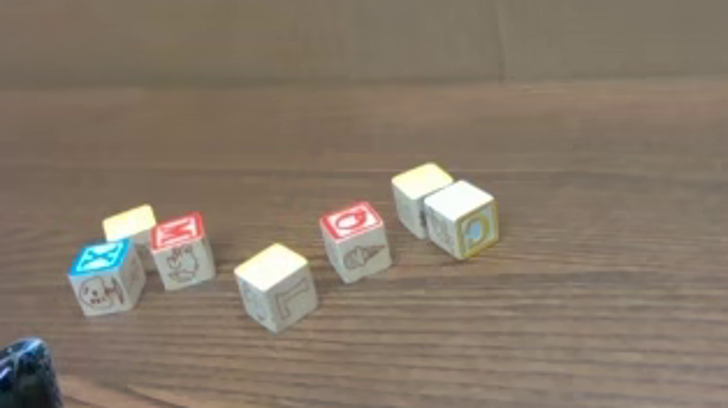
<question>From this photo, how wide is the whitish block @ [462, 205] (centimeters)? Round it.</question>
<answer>4</answer>
